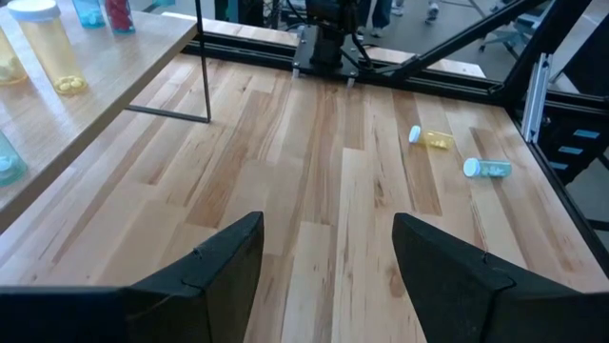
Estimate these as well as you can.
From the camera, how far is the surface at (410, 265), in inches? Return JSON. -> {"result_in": 3.6}
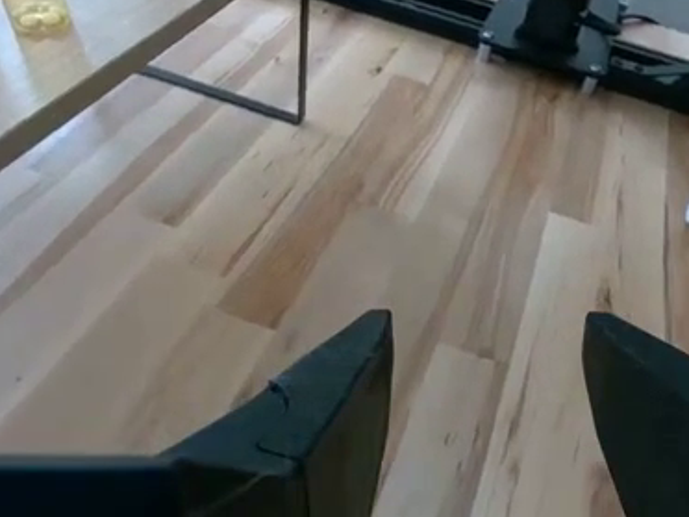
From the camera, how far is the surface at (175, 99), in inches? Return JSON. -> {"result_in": 19.3}
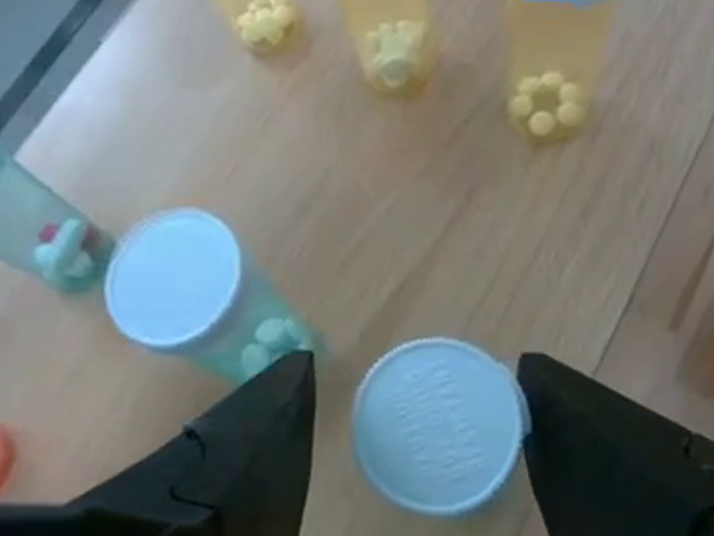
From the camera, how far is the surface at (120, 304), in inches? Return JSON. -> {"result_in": 4.5}
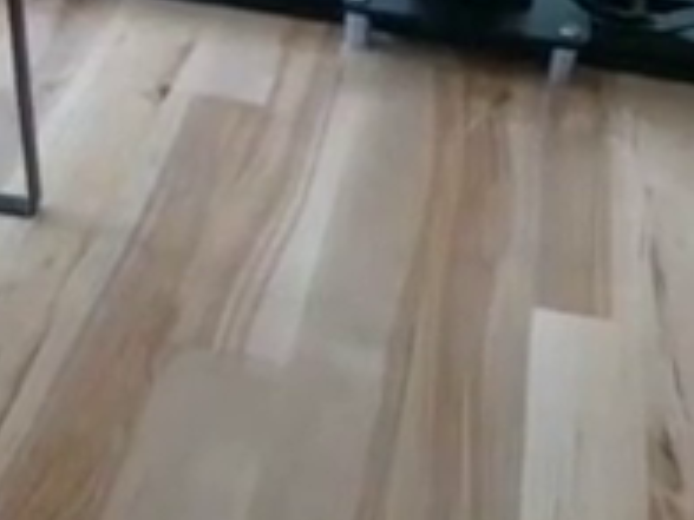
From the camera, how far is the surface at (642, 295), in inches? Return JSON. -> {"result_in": 18.5}
